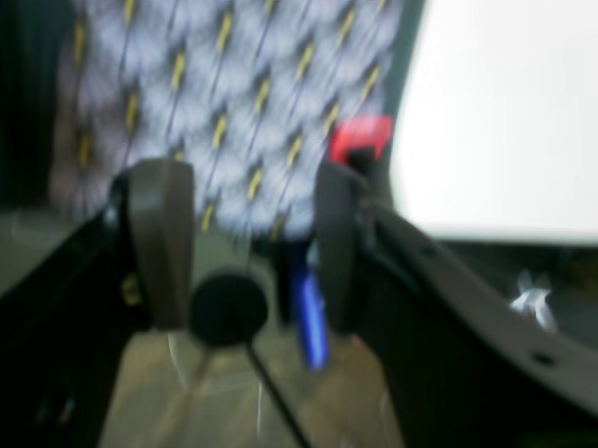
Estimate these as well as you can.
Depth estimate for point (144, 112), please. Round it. The camera's distance to point (144, 112) comes out to 7 inches.
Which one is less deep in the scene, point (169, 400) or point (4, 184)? Between point (169, 400) and point (4, 184), the one that comes first in depth is point (4, 184).
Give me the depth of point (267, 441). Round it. From where the picture was taken, point (267, 441) is about 49 inches away.
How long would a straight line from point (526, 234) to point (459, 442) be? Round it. Taking depth into account, point (526, 234) and point (459, 442) are 10 inches apart.
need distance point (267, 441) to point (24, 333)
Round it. The 3D distance between point (267, 441) and point (24, 333) comes to 53 inches.
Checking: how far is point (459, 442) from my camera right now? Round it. Point (459, 442) has a depth from the camera of 3 inches.
